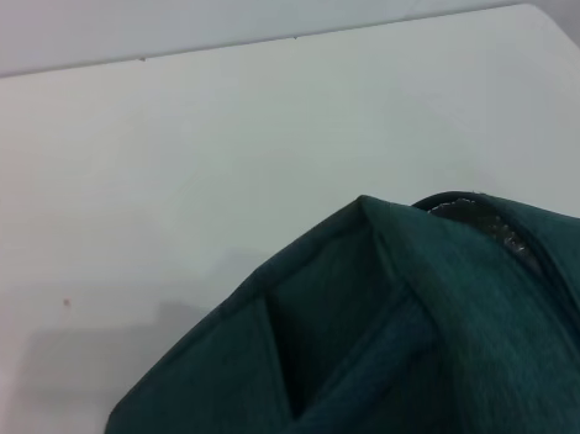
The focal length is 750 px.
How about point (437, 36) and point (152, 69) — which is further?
point (437, 36)

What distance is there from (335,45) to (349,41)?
0.018 meters

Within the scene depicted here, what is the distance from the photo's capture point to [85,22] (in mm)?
386

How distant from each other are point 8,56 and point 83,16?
41 millimetres

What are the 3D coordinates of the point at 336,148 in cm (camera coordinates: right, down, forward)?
(3.0, -4.4, 48.2)

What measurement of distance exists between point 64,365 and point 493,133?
392mm

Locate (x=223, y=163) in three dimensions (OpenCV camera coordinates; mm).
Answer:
(-37, -30, 425)

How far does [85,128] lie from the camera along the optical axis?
1.285 ft

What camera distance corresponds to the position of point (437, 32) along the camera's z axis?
638mm

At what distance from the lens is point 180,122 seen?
42.7 cm

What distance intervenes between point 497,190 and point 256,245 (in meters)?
0.224

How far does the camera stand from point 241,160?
433 mm

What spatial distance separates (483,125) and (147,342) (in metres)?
0.354

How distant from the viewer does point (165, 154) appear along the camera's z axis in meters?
0.408

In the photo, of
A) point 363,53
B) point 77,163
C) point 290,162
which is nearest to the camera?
point 77,163

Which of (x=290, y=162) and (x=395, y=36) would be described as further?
(x=395, y=36)

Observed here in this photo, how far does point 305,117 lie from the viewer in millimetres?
485

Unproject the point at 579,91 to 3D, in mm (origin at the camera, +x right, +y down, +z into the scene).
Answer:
(271, -117, 704)

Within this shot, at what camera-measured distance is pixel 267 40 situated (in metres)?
0.513

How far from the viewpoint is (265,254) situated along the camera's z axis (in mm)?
398

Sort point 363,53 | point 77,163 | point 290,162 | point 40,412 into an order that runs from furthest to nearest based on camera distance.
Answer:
point 363,53 → point 290,162 → point 77,163 → point 40,412

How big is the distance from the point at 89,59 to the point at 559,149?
0.392 meters

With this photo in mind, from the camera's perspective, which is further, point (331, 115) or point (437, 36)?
point (437, 36)
